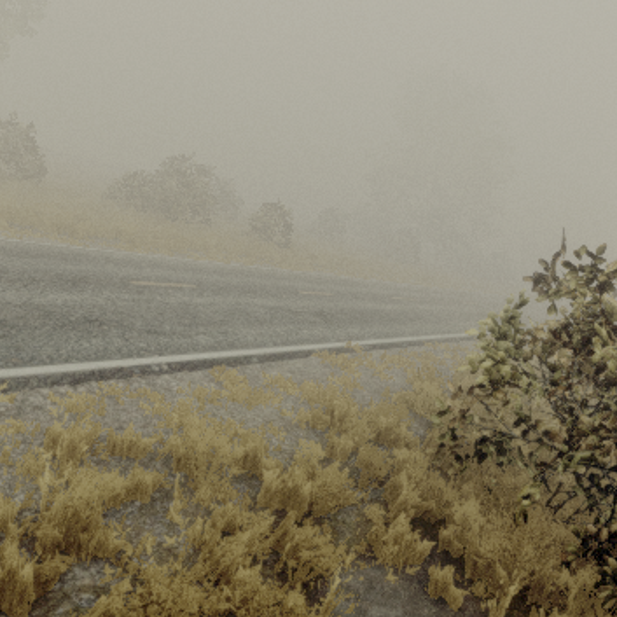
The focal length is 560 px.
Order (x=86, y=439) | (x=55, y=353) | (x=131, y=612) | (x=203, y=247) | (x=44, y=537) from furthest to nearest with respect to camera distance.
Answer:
(x=203, y=247), (x=55, y=353), (x=86, y=439), (x=44, y=537), (x=131, y=612)

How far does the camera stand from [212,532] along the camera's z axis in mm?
5049

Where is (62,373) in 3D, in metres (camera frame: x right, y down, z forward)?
(-2.94, 0.70, 7.43)

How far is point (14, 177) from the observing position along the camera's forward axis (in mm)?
24702

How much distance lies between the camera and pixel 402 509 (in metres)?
6.64

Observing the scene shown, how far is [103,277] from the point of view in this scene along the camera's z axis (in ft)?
40.0

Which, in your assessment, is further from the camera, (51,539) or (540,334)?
(540,334)

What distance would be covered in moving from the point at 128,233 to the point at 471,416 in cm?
1475

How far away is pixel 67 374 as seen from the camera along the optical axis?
7457 mm

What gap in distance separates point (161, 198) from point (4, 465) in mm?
23488

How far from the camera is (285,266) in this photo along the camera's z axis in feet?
77.4

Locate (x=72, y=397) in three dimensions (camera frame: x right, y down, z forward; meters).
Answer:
(-2.56, 0.90, 6.81)

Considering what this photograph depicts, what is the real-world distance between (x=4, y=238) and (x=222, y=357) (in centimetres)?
820

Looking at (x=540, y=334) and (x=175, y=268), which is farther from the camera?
(x=175, y=268)

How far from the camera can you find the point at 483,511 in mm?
6903

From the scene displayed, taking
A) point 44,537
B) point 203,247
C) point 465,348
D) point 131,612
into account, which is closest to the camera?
point 131,612

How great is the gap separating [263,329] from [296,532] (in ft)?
21.9

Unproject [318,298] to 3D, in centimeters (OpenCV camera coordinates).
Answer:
(39, -43, 1705)

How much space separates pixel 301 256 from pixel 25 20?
20.1 metres

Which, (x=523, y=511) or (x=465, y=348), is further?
(x=465, y=348)

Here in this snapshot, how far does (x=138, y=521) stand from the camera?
5.30 meters
